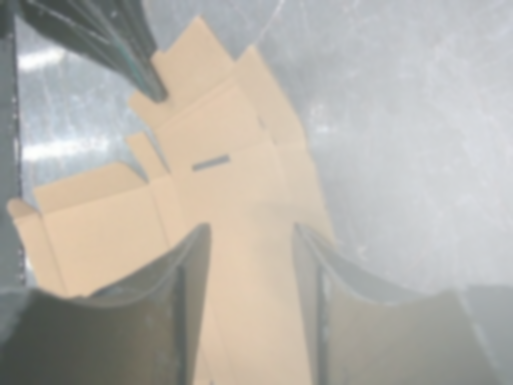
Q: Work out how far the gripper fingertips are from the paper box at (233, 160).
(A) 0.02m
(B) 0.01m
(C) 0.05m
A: (C)
